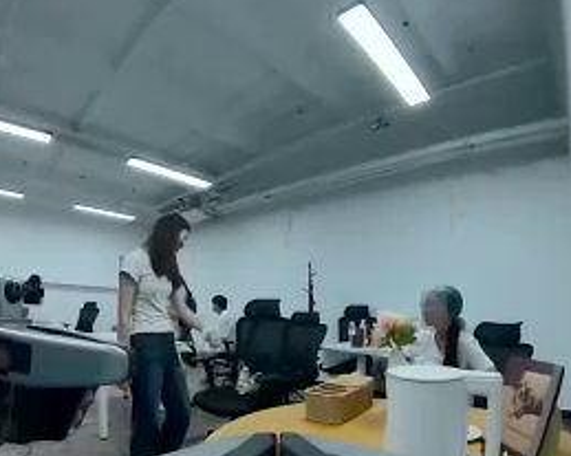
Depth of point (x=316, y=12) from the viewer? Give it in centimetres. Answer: The camera is 291.9 centimetres from point (x=316, y=12).
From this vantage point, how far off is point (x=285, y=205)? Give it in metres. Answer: Its depth is about 5.479 metres.
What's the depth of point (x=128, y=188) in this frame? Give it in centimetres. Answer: It's 654.8 centimetres away.
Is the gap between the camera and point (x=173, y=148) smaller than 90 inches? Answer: nope
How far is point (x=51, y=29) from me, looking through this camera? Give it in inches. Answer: 111.1 inches.
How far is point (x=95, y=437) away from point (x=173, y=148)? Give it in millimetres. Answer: approx 4394 millimetres
